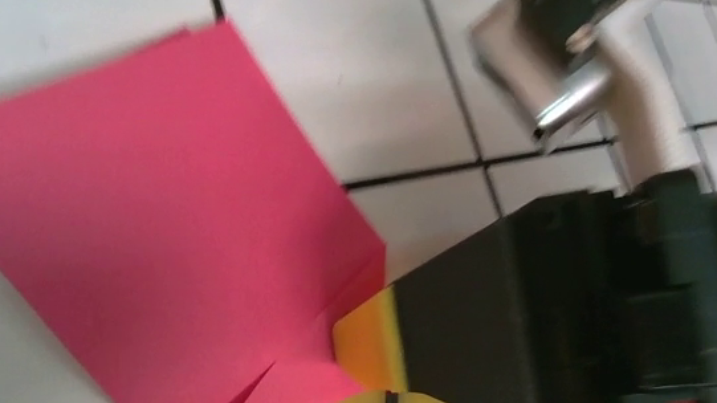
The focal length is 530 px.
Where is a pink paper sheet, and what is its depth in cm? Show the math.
Pixel: (150, 195)
Endpoints: (61, 82), (282, 357)
Span in pixels = √((282 − 61)² + (357 − 82)²) = 353 px
Actual span ≈ 10.3 cm
Distance = focal length × actual span / span in pixels = 530 × 10.3 / 353 = 15.5 cm
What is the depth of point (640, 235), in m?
0.11
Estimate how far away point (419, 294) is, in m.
0.14
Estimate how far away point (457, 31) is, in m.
0.24
